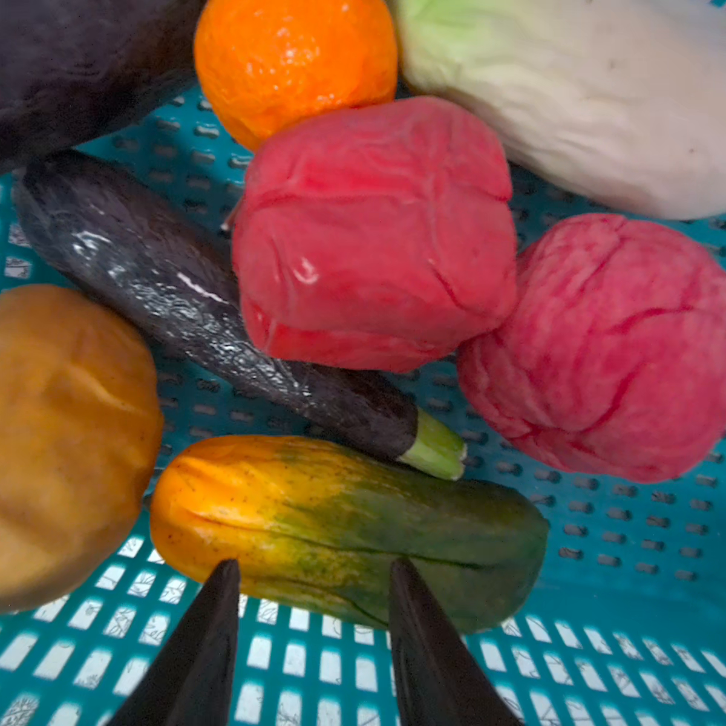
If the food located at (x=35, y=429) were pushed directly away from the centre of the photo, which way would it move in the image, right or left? Left.
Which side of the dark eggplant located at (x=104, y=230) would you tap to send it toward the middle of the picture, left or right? Left.
